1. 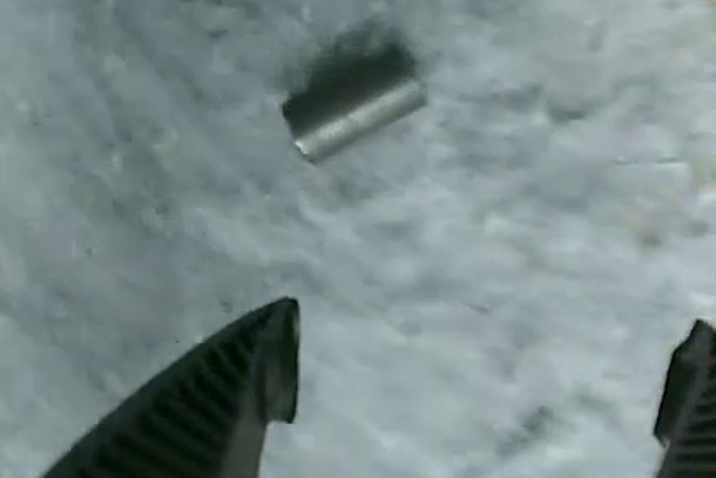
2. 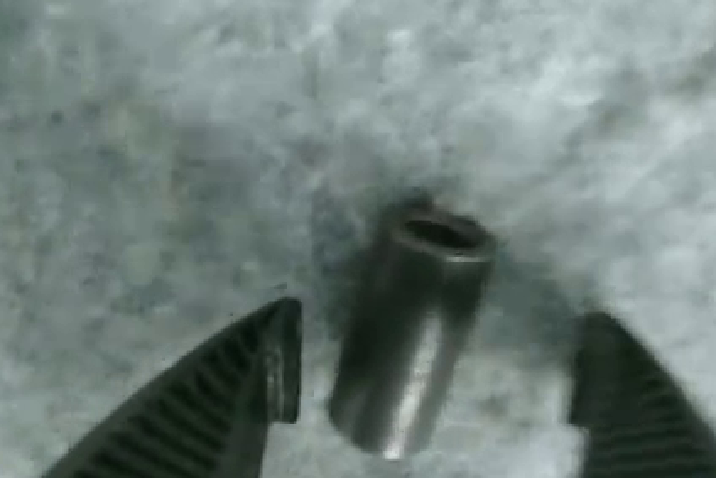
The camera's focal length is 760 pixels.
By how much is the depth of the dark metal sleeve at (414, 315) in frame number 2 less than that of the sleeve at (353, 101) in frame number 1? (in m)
0.080 m

